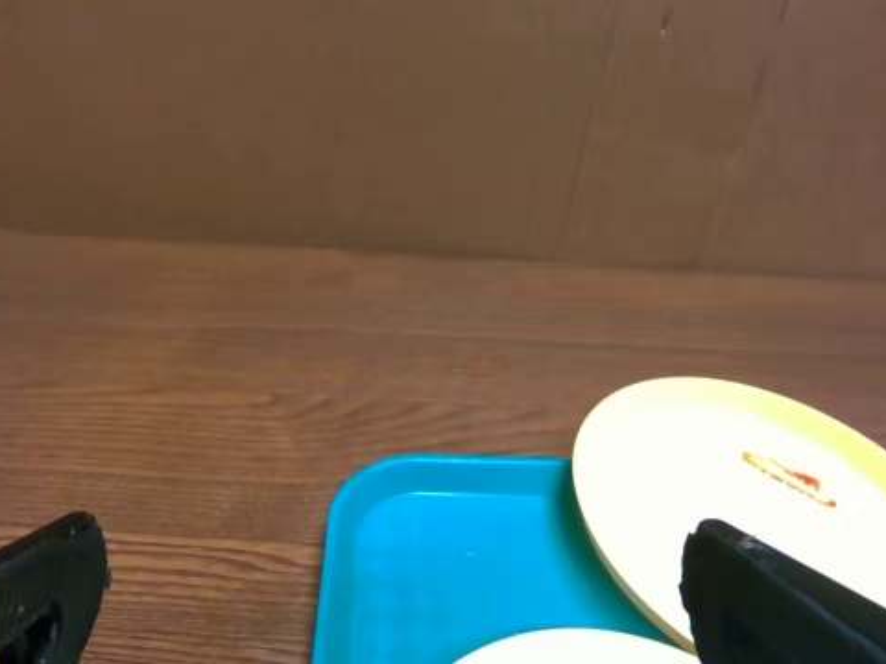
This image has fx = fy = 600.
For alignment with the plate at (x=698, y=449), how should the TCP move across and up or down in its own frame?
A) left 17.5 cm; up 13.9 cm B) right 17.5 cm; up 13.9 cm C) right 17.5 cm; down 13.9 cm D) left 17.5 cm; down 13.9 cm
C
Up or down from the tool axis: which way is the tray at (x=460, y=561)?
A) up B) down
B
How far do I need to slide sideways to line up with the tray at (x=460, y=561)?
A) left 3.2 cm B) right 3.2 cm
B
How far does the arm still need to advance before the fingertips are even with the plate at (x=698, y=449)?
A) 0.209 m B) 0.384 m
A
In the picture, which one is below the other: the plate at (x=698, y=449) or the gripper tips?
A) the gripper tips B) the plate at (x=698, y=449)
A
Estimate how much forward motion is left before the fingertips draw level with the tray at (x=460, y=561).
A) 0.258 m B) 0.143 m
B
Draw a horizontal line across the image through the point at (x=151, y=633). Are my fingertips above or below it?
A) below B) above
B
